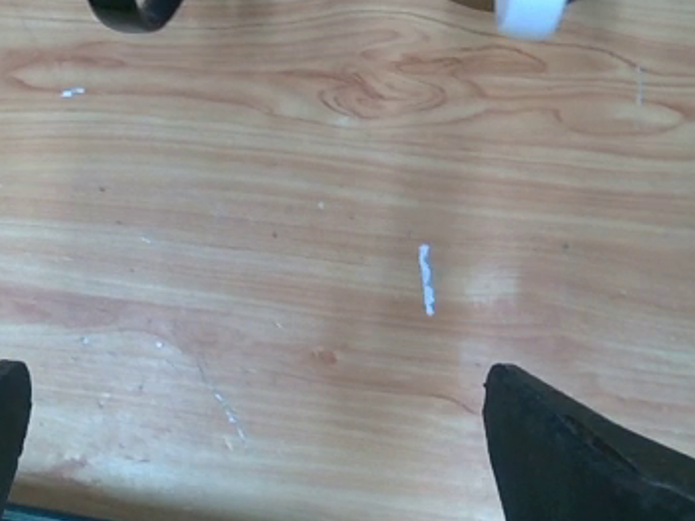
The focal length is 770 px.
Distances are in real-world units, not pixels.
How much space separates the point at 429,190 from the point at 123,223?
118mm

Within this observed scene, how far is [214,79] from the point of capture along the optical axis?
0.295 m

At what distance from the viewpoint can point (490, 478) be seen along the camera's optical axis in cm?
28.1

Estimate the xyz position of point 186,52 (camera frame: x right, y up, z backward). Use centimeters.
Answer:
(-6.3, 8.1, -29.6)

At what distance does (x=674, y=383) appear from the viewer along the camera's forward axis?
0.280 meters

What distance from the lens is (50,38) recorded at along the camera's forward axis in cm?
29.9

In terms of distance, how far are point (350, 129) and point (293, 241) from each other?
0.047m

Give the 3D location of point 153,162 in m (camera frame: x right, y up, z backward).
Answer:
(-0.076, 0.038, -0.294)

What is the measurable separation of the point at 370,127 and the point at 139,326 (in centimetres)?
11.6

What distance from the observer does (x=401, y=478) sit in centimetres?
28.3

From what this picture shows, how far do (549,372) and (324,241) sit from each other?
0.094 m

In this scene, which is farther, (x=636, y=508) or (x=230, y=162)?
(x=230, y=162)

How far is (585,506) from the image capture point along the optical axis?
103 mm

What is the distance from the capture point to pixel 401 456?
28.3cm

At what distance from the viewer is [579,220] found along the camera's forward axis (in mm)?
285

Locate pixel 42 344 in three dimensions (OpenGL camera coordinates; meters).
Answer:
(-0.120, -0.033, -0.293)

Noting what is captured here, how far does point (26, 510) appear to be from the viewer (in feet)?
0.886

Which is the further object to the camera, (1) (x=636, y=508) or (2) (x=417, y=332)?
(2) (x=417, y=332)

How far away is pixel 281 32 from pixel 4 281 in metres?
0.146

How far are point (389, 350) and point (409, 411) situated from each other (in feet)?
0.077

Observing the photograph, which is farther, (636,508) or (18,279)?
(18,279)
